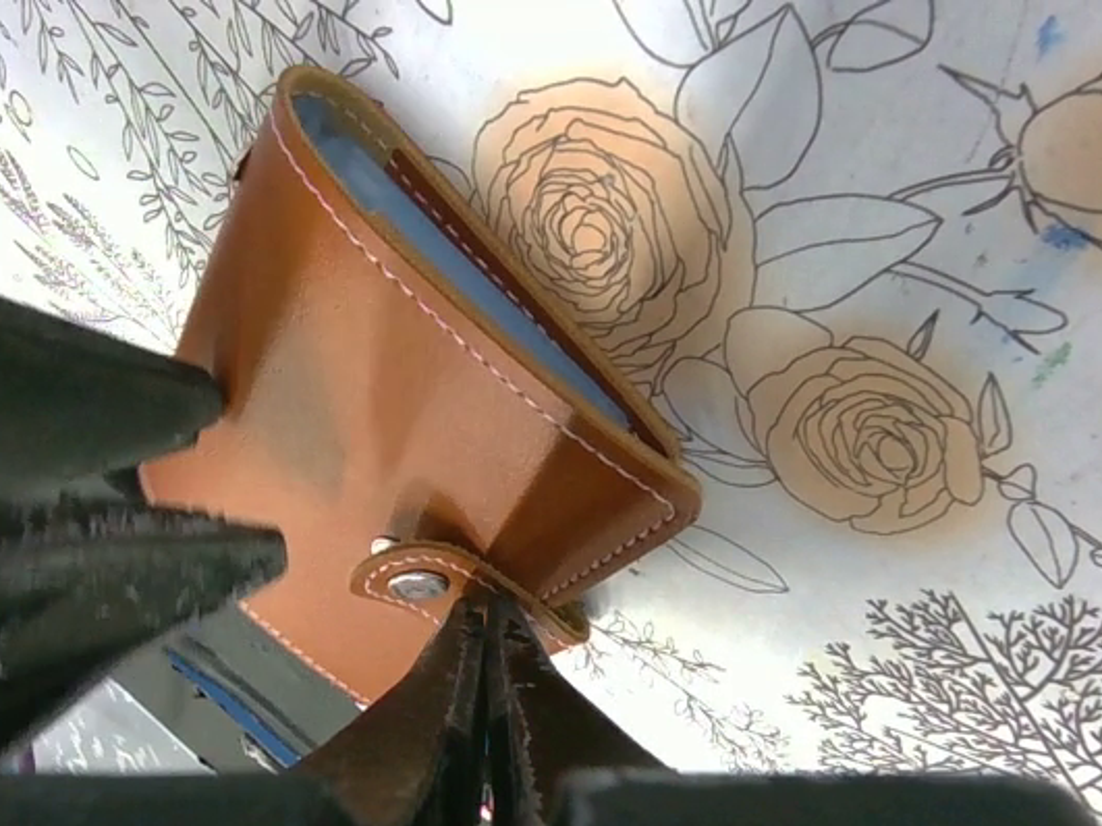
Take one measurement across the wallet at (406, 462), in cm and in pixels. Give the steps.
True size ~ 8.5 cm
Endpoints: (212, 249), (571, 643)
Size in the image = sqrt((571 - 212)**2 + (643 - 249)**2) = 533 px
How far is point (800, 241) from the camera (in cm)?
9.8
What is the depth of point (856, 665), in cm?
12.9
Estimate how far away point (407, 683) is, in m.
0.108
